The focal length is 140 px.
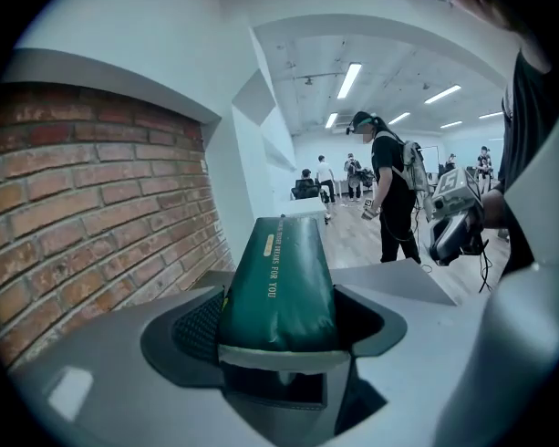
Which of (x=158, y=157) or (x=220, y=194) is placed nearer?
(x=158, y=157)

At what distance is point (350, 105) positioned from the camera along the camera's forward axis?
3.043 m

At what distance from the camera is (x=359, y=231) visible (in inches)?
91.00

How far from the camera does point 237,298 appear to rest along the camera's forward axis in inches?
3.53

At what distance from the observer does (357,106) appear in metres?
3.080

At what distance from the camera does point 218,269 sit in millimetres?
615

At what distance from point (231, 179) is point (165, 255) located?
418mm

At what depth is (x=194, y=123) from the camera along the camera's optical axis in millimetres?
498

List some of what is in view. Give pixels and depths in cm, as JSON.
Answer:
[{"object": "packet", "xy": [280, 283], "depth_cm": 9.7}]

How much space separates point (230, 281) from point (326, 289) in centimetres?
45.1

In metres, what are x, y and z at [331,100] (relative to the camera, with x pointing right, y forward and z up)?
(1.391, 2.799, 3.255)

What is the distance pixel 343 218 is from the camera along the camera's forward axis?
3113mm

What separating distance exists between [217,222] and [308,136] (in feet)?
16.214

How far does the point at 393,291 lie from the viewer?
0.946ft

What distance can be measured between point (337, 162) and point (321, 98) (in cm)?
228.2

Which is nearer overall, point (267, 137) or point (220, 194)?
point (220, 194)

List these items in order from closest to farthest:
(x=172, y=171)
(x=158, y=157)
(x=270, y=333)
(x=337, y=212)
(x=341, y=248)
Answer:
(x=270, y=333), (x=158, y=157), (x=172, y=171), (x=341, y=248), (x=337, y=212)

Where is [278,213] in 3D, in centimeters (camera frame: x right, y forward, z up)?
(-0.9, 134.0, 9.4)
